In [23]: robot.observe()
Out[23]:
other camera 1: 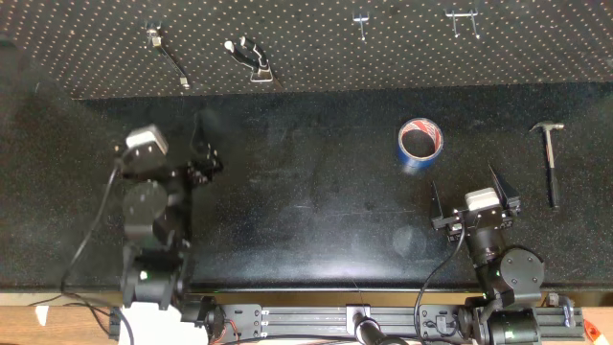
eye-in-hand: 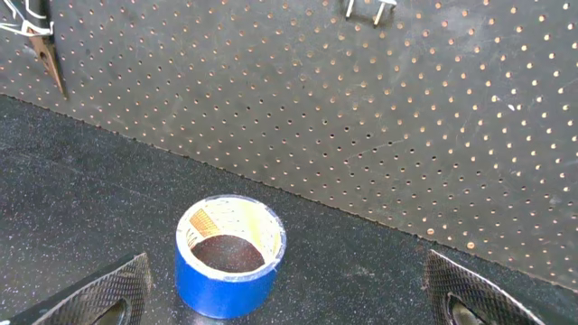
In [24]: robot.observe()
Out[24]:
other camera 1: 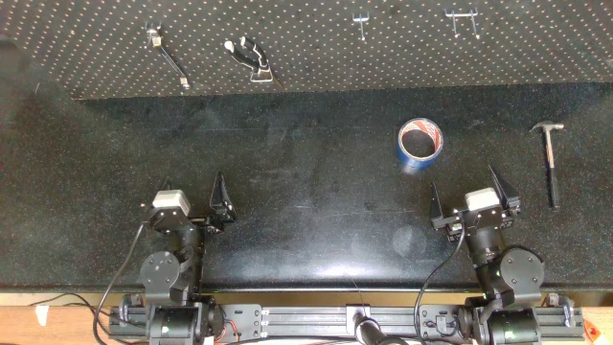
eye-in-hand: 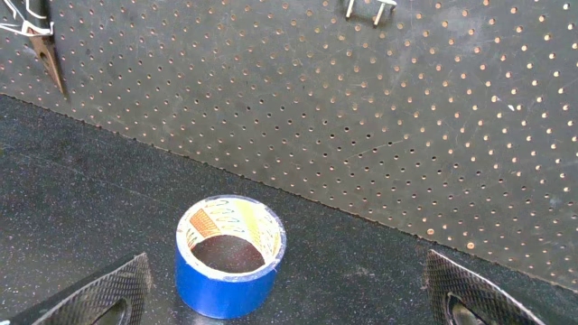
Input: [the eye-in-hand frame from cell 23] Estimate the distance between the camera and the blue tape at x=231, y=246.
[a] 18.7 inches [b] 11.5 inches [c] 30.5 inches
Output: b
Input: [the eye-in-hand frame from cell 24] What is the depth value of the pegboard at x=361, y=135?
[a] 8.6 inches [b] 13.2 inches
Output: b
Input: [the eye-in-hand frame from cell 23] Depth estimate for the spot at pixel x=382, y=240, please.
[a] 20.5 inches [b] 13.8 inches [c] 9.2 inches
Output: b
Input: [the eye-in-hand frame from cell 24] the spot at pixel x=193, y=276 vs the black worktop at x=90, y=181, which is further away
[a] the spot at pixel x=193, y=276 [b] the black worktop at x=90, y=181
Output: b
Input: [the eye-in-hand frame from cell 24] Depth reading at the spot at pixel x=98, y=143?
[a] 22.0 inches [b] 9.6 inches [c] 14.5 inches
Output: c
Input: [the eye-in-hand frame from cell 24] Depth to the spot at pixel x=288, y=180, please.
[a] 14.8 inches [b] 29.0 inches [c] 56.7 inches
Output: a
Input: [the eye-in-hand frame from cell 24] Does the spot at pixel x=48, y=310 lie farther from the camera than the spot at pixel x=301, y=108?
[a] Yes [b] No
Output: b
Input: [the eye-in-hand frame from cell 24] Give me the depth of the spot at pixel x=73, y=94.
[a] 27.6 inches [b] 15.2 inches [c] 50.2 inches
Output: b
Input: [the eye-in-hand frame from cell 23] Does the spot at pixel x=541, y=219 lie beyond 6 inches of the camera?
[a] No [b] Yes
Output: b
